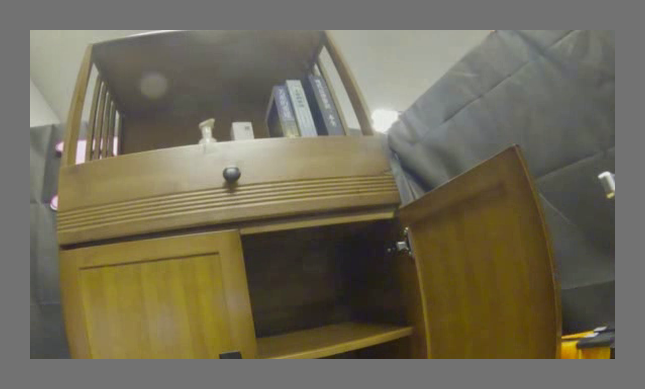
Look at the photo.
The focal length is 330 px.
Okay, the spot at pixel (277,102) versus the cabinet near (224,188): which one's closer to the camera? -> cabinet near (224,188)
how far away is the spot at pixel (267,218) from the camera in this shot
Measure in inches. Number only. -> 18.7
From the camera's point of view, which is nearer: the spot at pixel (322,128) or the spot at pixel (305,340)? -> spot at pixel (305,340)
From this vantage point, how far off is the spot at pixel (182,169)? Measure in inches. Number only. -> 17.9
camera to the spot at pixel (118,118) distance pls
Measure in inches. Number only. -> 29.8
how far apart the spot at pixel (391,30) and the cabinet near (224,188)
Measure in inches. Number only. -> 84.3
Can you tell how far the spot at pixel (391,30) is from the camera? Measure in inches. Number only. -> 78.9
